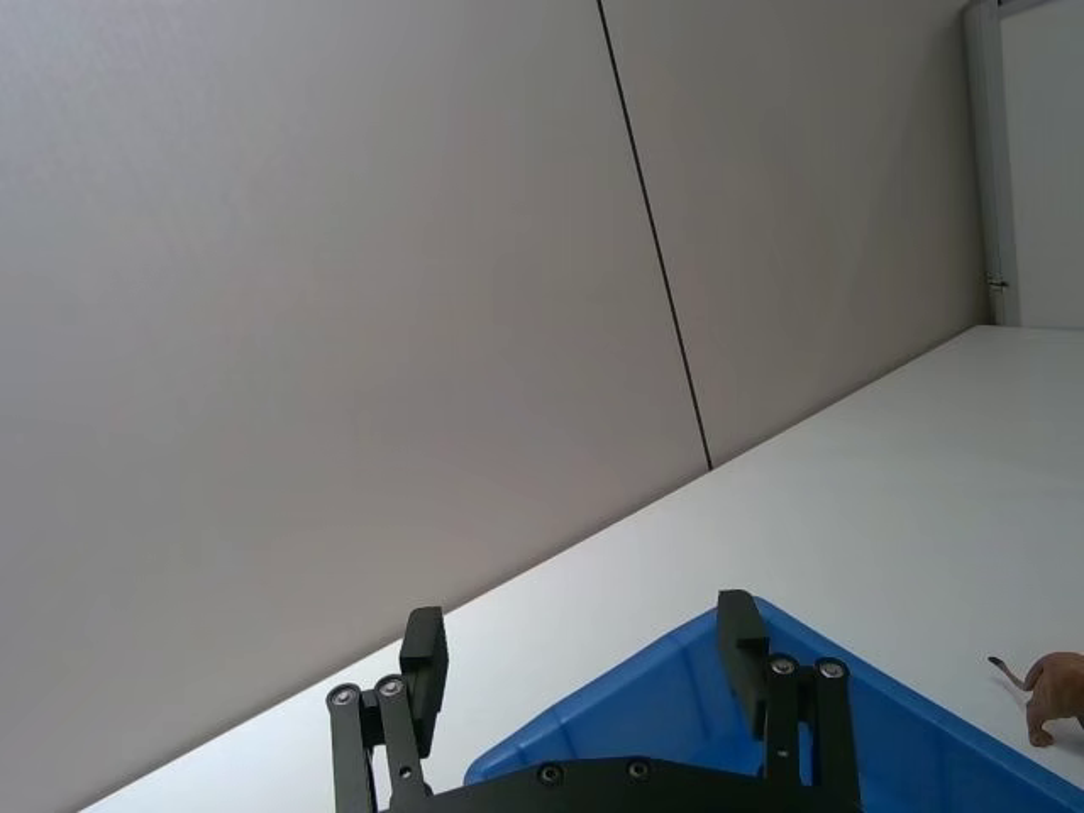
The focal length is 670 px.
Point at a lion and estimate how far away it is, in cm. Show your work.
Position in the image: (1056, 690)
Edge pixels: (1036, 662), (1040, 748)
Span in the image = sqrt((1040 - 1036)**2 + (748 - 662)**2) = 86 px
Real span ~ 3.8 cm
Distance = focal length * real span / span in the image = 670 * 3.8 / 86 = 29.6 cm
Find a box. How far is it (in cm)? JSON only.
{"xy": [883, 720], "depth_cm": 28.2}
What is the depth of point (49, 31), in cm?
38.1
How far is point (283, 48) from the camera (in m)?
0.435
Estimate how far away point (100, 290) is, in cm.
40.6
